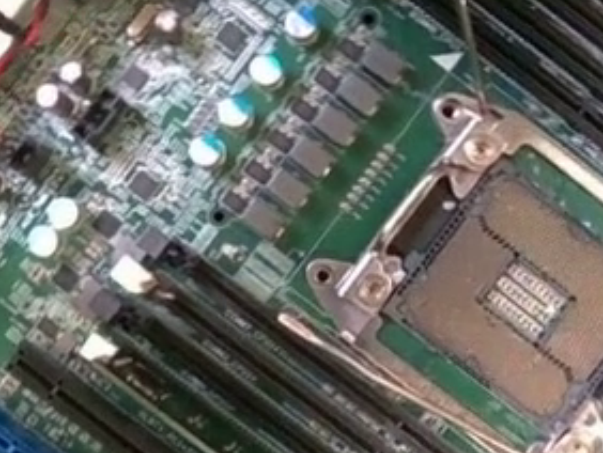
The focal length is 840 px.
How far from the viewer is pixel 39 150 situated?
8.80 inches

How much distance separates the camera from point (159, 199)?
0.230 metres

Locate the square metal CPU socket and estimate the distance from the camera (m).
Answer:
(531, 293), 0.226 m

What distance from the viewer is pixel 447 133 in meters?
0.228

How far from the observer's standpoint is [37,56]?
0.233 metres

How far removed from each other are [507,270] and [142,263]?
0.098 meters

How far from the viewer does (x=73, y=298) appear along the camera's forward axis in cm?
22.9

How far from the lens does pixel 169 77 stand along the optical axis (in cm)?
23.2

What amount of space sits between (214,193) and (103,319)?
0.046 m

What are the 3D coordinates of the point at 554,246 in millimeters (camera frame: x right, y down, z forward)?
(68, 6, 226)

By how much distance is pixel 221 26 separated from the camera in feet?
0.764

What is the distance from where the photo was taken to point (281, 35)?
232 millimetres

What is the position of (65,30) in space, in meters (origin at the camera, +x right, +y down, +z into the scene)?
(-0.064, -0.052, 0.233)

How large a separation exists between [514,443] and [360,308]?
0.182 ft
